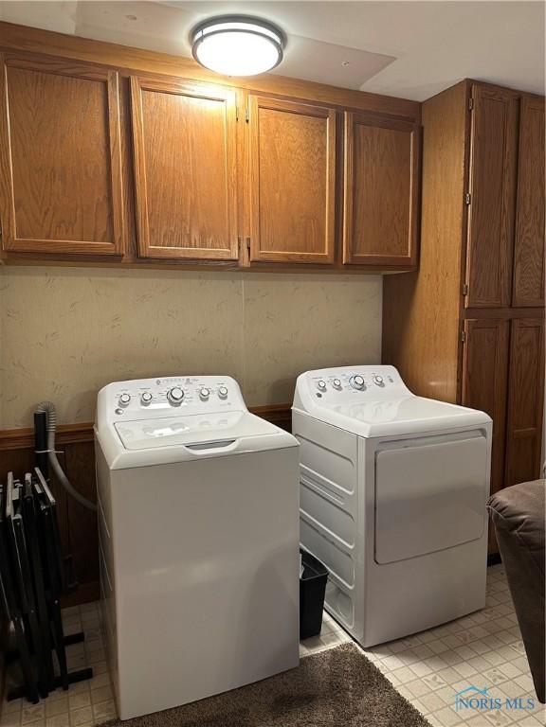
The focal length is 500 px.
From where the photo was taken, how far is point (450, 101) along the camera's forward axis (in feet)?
7.86

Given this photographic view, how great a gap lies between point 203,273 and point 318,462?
3.60ft

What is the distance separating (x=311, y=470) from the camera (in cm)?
239

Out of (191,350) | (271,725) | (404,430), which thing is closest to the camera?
(271,725)

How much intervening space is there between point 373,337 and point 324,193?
953 millimetres

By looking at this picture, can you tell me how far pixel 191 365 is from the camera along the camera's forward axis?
2.55 m

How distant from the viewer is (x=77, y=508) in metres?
2.37

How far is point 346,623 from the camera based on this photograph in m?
2.16

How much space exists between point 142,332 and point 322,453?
3.42 ft

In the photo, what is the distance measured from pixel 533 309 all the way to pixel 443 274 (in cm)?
52

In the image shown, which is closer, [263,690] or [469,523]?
[263,690]

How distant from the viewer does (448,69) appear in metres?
2.20

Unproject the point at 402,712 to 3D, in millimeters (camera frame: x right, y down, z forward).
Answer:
(443, 1197, 1712)

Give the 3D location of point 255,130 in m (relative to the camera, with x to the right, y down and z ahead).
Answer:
(-0.08, -1.04, 2.23)

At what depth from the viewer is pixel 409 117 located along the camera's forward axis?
8.41 ft

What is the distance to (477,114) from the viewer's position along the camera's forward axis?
7.65ft

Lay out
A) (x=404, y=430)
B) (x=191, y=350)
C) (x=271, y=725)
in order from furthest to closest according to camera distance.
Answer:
(x=191, y=350)
(x=404, y=430)
(x=271, y=725)

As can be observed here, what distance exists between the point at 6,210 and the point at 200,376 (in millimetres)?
1045

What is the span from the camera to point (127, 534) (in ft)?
5.33

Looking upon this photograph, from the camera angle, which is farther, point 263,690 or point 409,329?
point 409,329

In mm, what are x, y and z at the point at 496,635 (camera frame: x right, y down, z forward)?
(949, 1159, 2125)

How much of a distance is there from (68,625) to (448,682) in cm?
163

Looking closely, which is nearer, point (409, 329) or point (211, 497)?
point (211, 497)
